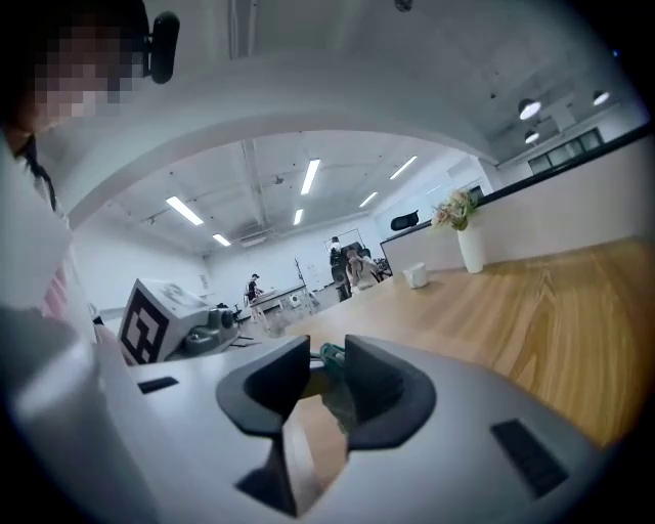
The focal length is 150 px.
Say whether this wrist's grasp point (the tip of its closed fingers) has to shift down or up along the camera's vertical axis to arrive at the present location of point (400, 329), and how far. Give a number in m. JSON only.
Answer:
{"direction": "down", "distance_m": 0.139}

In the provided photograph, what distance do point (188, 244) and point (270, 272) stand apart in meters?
3.04

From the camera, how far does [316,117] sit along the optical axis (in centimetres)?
101.7

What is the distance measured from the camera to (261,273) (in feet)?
17.71

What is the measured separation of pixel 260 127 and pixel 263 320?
3.67 m

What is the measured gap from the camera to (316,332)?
1.856 ft

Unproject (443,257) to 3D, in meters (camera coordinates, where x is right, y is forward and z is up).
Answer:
(0.570, 0.651, 0.005)

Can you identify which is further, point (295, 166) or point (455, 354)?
point (295, 166)

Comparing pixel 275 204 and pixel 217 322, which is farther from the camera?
pixel 275 204

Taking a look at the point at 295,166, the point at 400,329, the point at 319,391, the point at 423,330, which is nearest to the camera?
the point at 319,391

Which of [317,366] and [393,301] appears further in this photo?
[393,301]

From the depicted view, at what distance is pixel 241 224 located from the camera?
15.728ft

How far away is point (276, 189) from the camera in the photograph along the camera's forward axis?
3.86 m

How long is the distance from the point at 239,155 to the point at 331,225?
3988 mm

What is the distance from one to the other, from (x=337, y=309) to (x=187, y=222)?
15.551ft

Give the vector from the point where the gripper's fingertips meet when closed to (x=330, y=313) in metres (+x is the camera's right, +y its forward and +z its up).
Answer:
(0.021, 0.625, -0.218)

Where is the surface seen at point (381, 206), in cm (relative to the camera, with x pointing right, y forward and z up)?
(205.3, 551.4, 198.9)

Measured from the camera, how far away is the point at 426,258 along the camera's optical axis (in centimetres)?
75.0

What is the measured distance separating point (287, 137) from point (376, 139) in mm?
2100

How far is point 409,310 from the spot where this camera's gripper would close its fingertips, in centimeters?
45.6

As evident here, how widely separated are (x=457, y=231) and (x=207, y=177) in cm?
371.1

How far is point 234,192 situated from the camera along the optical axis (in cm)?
325.7

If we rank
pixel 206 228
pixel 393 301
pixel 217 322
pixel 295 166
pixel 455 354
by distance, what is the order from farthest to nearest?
pixel 206 228
pixel 295 166
pixel 393 301
pixel 455 354
pixel 217 322

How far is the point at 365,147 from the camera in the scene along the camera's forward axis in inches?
128.83

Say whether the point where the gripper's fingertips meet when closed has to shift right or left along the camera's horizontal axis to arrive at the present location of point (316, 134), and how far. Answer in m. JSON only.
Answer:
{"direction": "left", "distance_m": 0.198}

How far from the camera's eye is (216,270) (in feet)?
17.11

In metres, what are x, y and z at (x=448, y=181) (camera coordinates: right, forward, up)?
(3.584, 3.570, 2.268)
